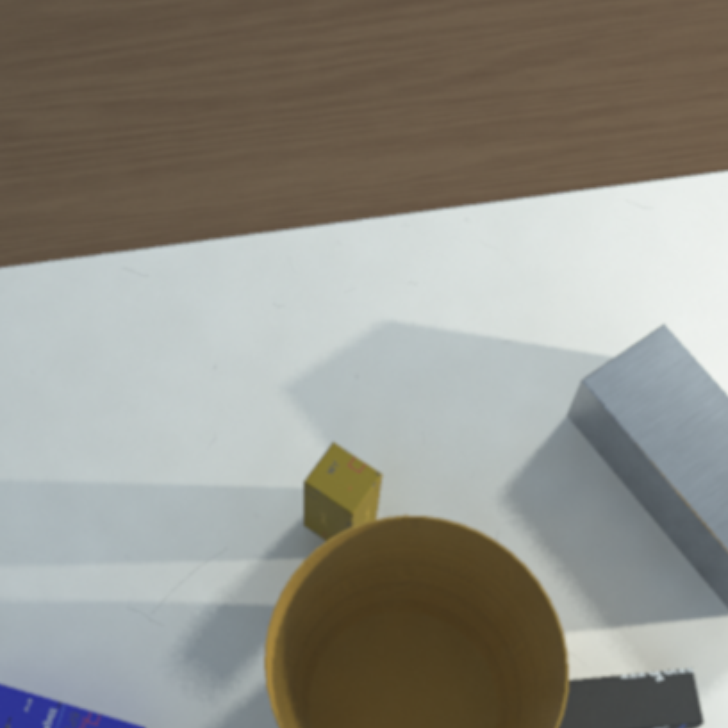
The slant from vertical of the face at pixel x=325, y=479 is 90 degrees.
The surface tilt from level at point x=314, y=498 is 89 degrees.
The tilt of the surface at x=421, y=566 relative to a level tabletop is 77 degrees.
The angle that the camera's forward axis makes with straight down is 24 degrees.
